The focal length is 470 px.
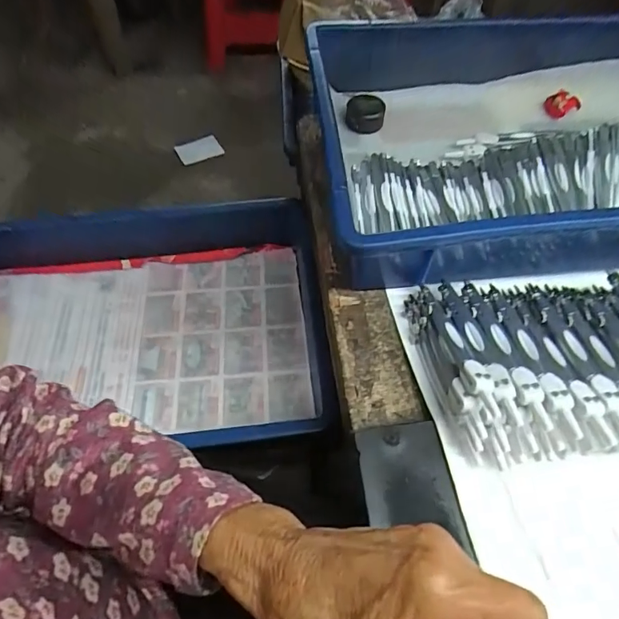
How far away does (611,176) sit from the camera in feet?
1.236

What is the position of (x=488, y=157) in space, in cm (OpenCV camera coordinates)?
(15.6, -13.3, 40.8)

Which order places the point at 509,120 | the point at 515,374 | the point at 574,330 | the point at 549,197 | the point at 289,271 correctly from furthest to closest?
the point at 289,271 > the point at 509,120 > the point at 549,197 > the point at 574,330 > the point at 515,374

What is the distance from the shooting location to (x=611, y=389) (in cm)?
28.0

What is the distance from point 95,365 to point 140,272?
13.5 cm

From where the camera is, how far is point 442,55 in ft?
1.830

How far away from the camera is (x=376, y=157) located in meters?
0.403

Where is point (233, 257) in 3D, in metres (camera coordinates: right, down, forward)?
(-0.101, -0.068, 0.619)

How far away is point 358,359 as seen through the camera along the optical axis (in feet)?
1.120

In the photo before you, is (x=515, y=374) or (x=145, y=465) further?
(x=515, y=374)

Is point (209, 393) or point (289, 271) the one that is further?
point (289, 271)

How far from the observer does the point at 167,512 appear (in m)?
0.209

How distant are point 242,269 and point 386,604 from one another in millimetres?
489

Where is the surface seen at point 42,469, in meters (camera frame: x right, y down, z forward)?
(-0.136, 0.081, 0.238)

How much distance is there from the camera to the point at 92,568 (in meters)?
0.258

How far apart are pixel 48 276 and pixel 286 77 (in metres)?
0.468

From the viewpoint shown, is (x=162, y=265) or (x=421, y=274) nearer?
(x=421, y=274)

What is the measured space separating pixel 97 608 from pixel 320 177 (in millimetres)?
381

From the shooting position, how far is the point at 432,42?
1.736 feet

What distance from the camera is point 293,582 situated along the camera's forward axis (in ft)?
0.578

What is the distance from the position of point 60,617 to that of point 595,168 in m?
0.465

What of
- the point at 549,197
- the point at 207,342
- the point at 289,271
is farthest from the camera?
the point at 289,271

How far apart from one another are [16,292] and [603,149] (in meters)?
0.654
